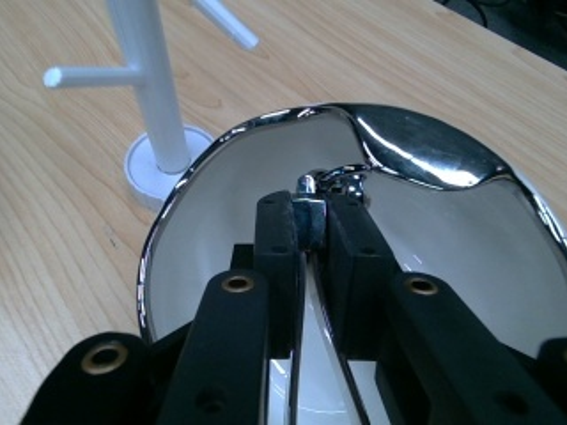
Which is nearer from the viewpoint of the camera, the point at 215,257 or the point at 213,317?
the point at 213,317

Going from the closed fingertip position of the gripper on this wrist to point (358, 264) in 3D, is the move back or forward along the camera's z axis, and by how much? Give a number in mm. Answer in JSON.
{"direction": "back", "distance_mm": 35}

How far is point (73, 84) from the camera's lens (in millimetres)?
133

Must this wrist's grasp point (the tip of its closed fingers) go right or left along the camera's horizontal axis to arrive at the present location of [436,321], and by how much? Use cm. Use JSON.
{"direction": "right", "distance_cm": 1.8}

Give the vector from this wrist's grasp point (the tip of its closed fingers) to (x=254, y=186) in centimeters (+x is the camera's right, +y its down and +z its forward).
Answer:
(-1.8, -1.7, 4.2)

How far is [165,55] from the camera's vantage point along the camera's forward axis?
17.1cm

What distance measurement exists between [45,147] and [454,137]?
24.9cm

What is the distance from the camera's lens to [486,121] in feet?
0.924

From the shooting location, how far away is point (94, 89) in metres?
0.280

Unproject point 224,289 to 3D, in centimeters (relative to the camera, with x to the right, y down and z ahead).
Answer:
(-1.1, 1.4, 7.1)

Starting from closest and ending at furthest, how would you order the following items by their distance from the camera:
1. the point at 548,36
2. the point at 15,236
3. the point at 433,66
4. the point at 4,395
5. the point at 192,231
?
the point at 192,231 → the point at 4,395 → the point at 15,236 → the point at 433,66 → the point at 548,36

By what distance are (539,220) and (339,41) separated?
10.11 inches

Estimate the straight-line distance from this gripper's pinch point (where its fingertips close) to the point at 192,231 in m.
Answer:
0.051

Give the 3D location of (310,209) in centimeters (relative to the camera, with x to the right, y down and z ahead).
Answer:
(0.8, -0.1, 10.9)

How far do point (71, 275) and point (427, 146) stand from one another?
19.1 centimetres

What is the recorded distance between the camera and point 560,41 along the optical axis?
141.2 cm

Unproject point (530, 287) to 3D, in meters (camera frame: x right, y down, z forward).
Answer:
(0.075, 0.023, 0.118)

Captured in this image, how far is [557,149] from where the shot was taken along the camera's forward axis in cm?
27.1

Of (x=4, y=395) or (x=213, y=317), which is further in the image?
(x=4, y=395)

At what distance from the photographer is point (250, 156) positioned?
0.456ft

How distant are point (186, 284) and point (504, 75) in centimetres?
30.4

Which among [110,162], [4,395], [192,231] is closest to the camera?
[192,231]

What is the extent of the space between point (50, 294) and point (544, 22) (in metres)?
1.686

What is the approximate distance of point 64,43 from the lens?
0.305 meters

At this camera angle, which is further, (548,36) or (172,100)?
(548,36)

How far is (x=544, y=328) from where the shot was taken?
0.113 meters

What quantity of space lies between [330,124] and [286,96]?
0.171 metres
